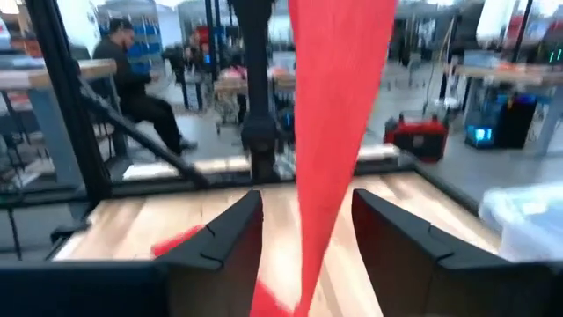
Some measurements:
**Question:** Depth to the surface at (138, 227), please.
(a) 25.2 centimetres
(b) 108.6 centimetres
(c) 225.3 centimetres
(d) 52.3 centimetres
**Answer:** (d) 52.3 centimetres

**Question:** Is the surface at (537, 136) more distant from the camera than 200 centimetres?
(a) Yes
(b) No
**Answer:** (a) Yes

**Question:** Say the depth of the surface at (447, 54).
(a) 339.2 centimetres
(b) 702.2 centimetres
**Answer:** (a) 339.2 centimetres

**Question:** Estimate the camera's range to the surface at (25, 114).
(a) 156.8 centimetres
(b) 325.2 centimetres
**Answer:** (a) 156.8 centimetres

